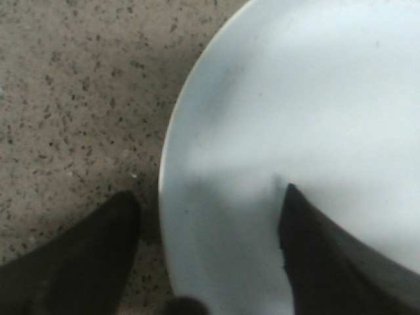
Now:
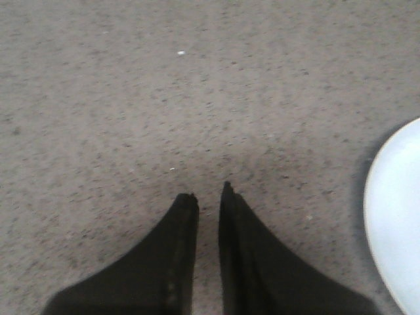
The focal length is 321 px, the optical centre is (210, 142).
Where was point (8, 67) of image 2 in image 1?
out of view
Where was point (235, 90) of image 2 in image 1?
out of view
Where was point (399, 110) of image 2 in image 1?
out of view
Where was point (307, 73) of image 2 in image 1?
out of view
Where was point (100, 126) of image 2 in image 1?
[85, 24]
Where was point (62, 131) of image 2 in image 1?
[11, 32]
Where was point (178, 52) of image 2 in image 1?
out of view
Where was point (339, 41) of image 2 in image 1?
out of view
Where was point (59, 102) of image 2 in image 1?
out of view
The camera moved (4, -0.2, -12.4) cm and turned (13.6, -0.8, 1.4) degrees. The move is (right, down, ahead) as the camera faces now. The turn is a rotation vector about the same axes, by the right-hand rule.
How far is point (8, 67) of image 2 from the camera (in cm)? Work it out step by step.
In image 1: out of view, so can't triangulate
Estimated depth: about 29.6 cm
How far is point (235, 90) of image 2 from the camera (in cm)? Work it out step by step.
In image 1: out of view, so can't triangulate
Estimated depth: about 28.1 cm
